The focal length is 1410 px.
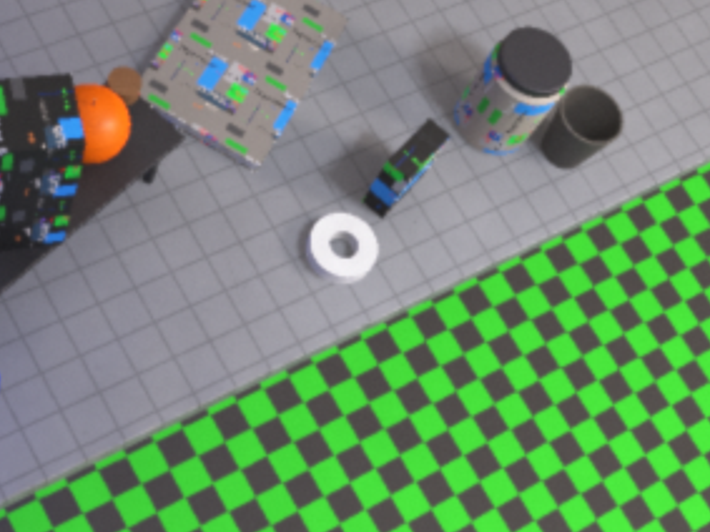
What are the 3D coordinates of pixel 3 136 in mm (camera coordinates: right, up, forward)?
(-279, 102, 1112)

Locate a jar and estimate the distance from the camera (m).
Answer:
(513, 91), 1.457 m

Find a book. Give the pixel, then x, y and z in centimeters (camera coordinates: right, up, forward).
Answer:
(242,61), at (-12.1, 21.9, 150.2)

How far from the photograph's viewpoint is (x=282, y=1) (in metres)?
1.548

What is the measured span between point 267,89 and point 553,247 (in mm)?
1072

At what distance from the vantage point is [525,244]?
5.013ft

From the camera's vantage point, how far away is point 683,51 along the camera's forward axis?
5.592 feet

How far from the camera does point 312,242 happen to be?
1434 mm

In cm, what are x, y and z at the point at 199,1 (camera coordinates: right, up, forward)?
(-16.9, 28.7, 151.8)

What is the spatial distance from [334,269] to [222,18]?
0.311 m

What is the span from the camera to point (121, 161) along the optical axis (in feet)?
4.440

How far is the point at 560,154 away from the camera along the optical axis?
5.096ft

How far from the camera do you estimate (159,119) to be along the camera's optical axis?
54.48 inches

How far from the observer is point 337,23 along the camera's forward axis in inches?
61.30

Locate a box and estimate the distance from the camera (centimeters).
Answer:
(405,169), 141.3 centimeters
